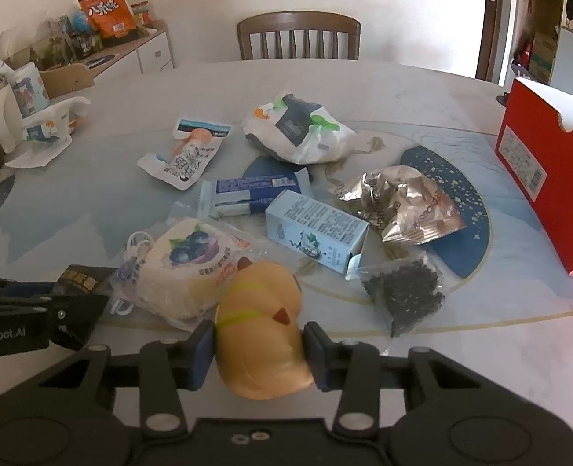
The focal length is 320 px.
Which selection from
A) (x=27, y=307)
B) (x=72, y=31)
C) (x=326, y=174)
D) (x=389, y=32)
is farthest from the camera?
(x=389, y=32)

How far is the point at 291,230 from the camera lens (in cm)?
22.3

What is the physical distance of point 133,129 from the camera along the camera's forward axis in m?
0.403

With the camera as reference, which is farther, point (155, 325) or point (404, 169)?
point (404, 169)

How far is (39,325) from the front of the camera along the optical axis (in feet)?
0.380

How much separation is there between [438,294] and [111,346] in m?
0.210

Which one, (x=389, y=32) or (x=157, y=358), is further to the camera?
(x=389, y=32)

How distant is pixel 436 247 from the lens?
23.7 centimetres

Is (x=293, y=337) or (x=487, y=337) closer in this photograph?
(x=293, y=337)

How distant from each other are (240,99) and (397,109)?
0.721ft

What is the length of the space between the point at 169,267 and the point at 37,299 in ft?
0.259

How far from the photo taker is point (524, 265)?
222mm

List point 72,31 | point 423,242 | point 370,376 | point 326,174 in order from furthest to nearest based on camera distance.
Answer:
point 72,31, point 326,174, point 423,242, point 370,376

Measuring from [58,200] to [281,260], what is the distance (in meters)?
0.266

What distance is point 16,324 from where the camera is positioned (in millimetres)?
100

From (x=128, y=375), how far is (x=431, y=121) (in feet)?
1.435

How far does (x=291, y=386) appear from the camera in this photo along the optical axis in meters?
0.114

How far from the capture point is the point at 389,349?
0.181 meters

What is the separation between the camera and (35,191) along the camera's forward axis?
0.320 m

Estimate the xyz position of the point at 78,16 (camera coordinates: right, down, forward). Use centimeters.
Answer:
(-71.4, -79.5, 80.2)

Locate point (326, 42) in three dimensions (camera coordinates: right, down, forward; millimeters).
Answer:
(157, -695, 1051)

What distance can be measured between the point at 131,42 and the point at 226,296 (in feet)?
3.563

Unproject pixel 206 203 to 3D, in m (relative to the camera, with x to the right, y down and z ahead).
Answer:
(-0.065, -0.024, 0.265)
